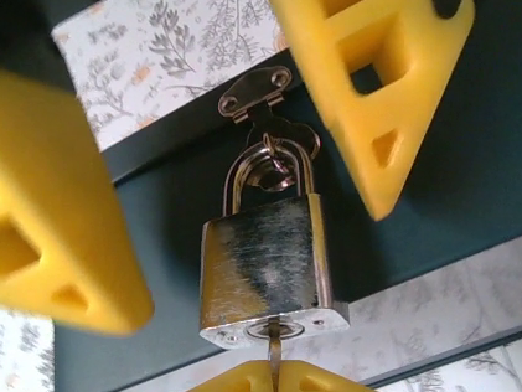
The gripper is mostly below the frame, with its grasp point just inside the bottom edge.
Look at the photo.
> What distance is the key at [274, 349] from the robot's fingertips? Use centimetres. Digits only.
0.7
